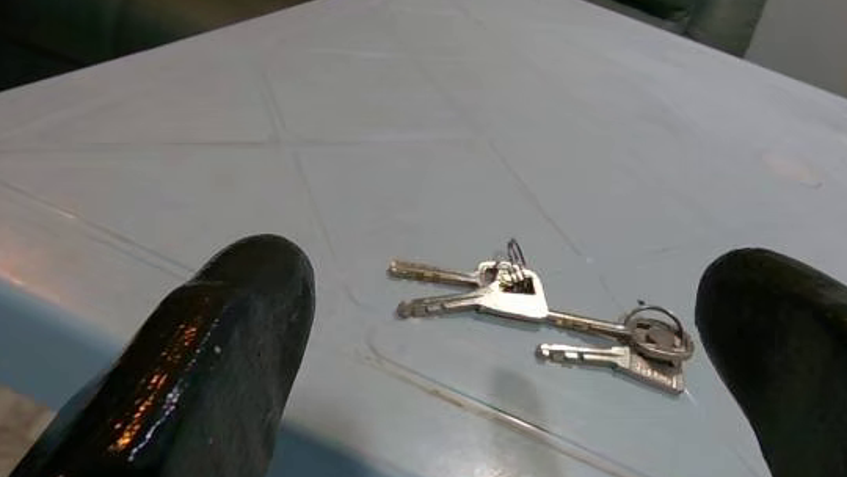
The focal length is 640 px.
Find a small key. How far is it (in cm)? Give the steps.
Pixel: (665, 375)
Edges: (551, 343), (682, 379)
Size in the image = sqrt((682 - 551)^2 + (379 - 343)^2) = 136 px
True size: about 5.1 cm
Distance from the camera = focal length * true size / size in the image = 640 * 5.1 / 136 = 24.0 cm
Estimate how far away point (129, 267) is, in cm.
19.9
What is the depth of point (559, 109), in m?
0.457
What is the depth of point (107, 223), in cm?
21.3
